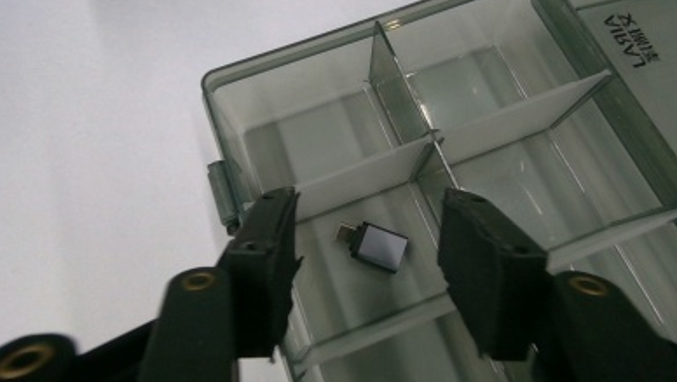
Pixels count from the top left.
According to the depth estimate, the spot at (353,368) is 14.0 centimeters from the camera.
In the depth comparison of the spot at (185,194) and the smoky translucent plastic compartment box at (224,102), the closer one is the smoky translucent plastic compartment box at (224,102).
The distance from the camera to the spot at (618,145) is 15.9 centimeters.
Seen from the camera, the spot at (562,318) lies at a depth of 6.1 centimeters.
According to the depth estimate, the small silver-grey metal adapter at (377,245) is 14.5 centimeters from the camera.
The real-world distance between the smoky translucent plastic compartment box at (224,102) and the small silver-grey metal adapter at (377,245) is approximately 7.8 centimeters.
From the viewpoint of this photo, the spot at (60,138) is 16.9 centimeters away.
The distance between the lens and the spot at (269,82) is 13.9 centimeters.
